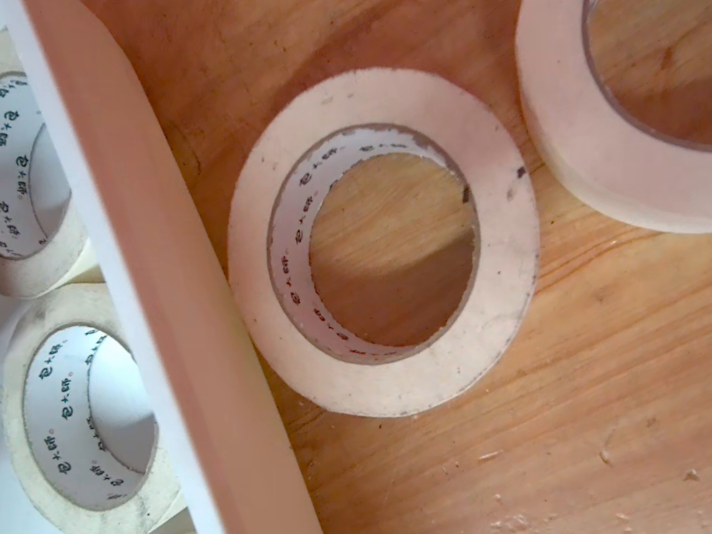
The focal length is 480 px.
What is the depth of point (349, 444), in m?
0.217
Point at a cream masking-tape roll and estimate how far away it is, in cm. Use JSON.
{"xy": [372, 113], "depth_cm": 17.1}
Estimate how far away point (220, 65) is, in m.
0.232
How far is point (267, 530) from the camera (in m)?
0.157
